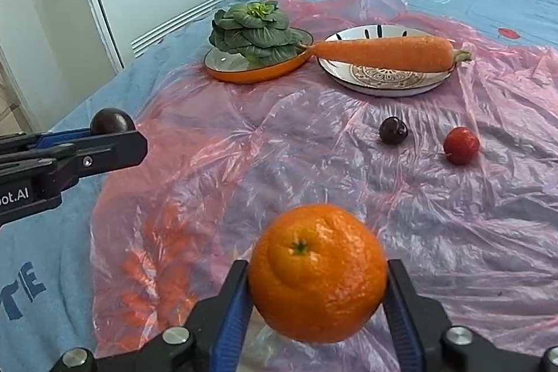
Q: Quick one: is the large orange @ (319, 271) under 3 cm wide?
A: no
